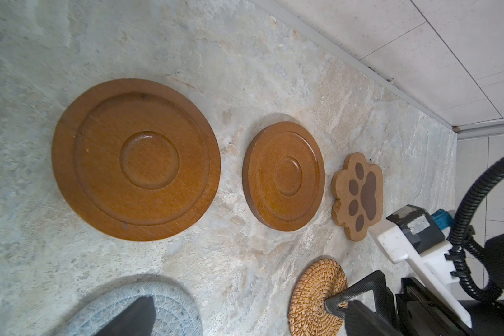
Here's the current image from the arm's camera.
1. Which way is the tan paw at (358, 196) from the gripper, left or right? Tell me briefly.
Right, that's it.
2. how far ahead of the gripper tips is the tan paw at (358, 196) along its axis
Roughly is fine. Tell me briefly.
8 in in the pointing direction.
